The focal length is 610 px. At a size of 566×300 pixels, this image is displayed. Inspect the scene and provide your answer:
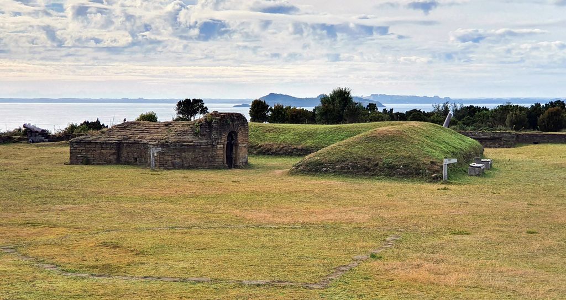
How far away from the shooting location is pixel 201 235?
13.0m

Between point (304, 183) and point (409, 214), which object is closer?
point (409, 214)

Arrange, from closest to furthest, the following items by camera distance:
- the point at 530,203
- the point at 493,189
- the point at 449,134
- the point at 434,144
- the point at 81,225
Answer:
the point at 81,225 → the point at 530,203 → the point at 493,189 → the point at 434,144 → the point at 449,134

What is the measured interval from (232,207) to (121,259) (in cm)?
668

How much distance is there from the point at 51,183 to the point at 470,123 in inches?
1661

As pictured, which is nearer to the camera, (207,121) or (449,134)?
(207,121)

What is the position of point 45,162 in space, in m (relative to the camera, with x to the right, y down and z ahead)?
(-11.54, 0.63, 29.81)

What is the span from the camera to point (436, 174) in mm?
23969

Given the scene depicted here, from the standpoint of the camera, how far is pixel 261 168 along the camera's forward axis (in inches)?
1156

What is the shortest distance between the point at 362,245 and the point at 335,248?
27.9 inches

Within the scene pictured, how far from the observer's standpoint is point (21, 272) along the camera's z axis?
947cm

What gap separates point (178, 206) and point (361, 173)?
1001cm

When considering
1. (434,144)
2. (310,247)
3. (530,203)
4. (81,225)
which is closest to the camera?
(310,247)

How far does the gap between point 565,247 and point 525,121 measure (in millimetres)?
41294

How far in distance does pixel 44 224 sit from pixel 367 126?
998 inches

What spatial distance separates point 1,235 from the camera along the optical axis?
41.8 feet

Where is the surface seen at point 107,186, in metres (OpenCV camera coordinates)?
(-6.12, 1.26, 21.42)

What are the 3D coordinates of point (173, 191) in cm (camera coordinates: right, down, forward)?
(-360, 138, 2027)

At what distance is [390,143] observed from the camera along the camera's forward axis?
1081 inches

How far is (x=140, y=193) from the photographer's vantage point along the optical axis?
773 inches

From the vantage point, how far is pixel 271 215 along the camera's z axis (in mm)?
15773

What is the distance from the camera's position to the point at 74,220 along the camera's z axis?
14.6 m

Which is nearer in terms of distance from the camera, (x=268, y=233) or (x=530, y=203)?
(x=268, y=233)
